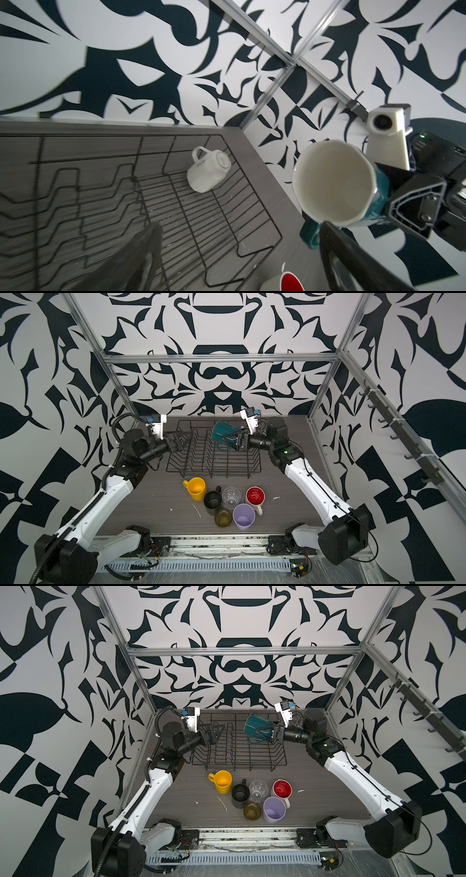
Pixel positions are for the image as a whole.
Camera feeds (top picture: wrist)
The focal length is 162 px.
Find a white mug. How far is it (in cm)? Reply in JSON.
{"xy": [208, 172], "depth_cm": 41.4}
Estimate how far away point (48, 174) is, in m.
0.310
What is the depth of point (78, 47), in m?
0.345
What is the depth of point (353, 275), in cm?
6.6
